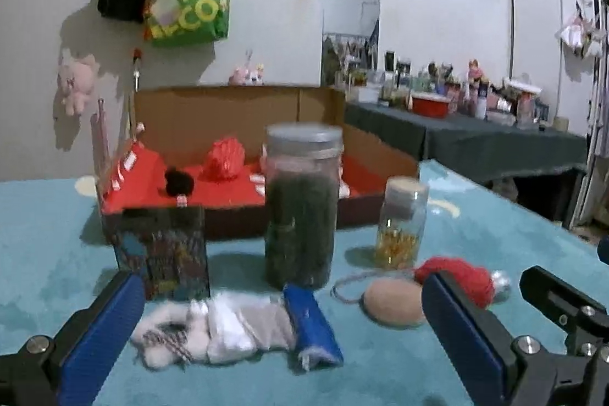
If you spun the picture half a turn, which of the red knitted ball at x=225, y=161 or the blue roll would sit higher in the frame?
(A) the blue roll (B) the red knitted ball

(A)

If a flash went off at the camera, which object would its light reach last, the blue roll or the red knitted ball?
(A) the blue roll (B) the red knitted ball

(B)

Sorting objects by depth in ascending order, with depth measured from the camera, which comes first, the red knitted ball or the blue roll?
(A) the blue roll (B) the red knitted ball

(A)

